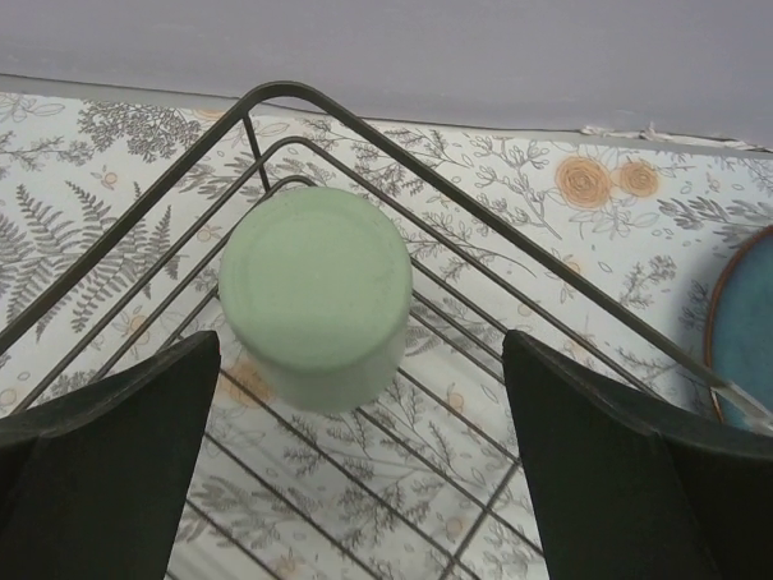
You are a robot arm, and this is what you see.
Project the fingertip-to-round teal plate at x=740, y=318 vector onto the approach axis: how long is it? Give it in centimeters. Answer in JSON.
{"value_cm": 10}
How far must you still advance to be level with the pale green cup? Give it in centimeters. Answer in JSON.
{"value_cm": 2}
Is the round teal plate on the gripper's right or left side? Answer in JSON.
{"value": "right"}
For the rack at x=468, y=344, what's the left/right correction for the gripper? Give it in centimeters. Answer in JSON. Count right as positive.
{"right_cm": 6}
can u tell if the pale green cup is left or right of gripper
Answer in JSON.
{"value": "left"}
